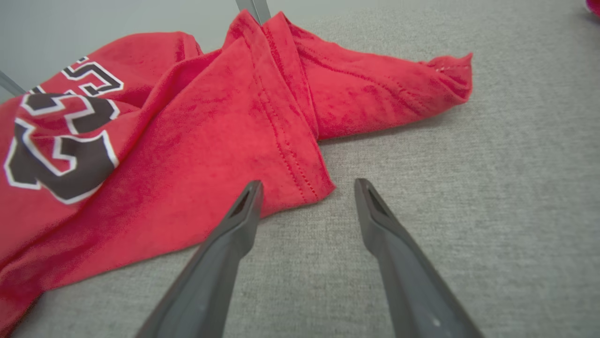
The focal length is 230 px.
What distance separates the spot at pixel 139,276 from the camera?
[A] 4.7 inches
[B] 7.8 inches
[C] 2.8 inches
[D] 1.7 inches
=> A
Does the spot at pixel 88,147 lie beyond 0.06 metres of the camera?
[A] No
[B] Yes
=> B
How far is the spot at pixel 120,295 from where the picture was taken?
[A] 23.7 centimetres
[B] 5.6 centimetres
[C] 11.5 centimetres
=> C
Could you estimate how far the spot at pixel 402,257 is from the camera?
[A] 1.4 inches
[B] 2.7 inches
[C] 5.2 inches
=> B
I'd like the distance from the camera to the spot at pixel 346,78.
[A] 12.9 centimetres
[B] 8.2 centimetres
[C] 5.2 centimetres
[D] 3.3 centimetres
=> A
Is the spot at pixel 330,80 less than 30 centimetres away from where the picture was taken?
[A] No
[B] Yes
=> B
